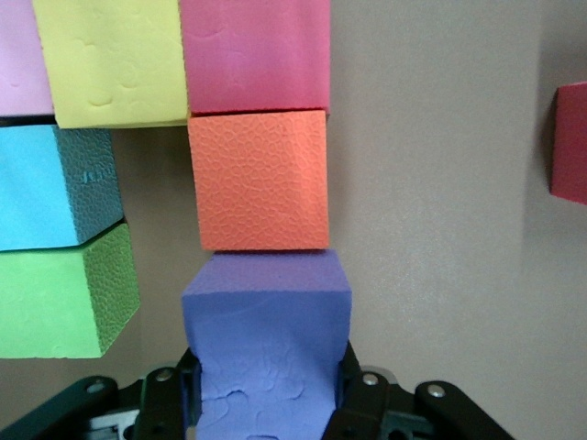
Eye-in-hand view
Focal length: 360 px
(1) If the image were flipped top-to-bottom, would the purple block at (x=268, y=315) lie to the left or right of the hot pink block at (x=570, y=169)?
A) right
B) left
Solution: B) left
(2) If the arm must stay on the far side of the purple block at (x=268, y=315) from the hot pink block at (x=570, y=169), which side of the purple block at (x=268, y=315) should it be on, left or right?
A) left
B) right
Solution: A) left
(3) If the purple block at (x=268, y=315) and the hot pink block at (x=570, y=169) were towed in a line straight toward the camera, would the purple block at (x=268, y=315) be in front?
A) no
B) yes
Solution: B) yes
